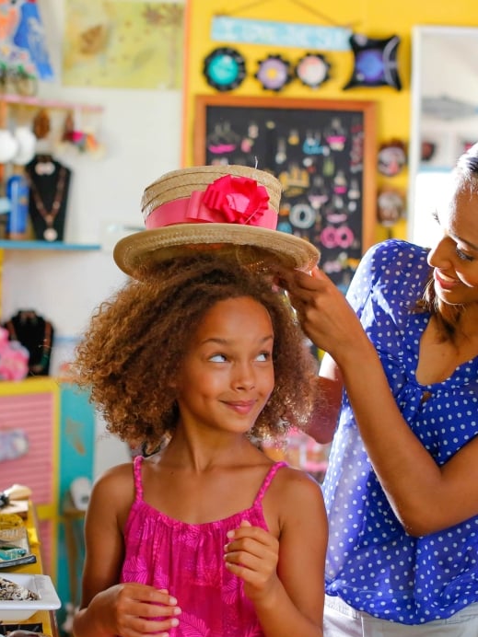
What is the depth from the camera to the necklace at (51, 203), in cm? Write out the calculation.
Opposite edges: (49, 155), (39, 239)
Real size across the line of sight ≈ 30.3 cm
Size in pixels = √((49 - 39)² + (239 - 155)²) = 85 px
Focal length ≈ 1060 px
Depth = focal length × real size / size in pixels = 1060 × 30.3 / 85 = 377.9 cm
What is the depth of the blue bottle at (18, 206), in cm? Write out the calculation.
Opposite edges: (17, 174), (17, 239)
Real size across the line of sight ≈ 22.7 cm
Size in pixels = 239 - 174 = 65 px
Depth = focal length × real size / size in pixels = 1060 × 22.7 / 65 = 370.2 cm
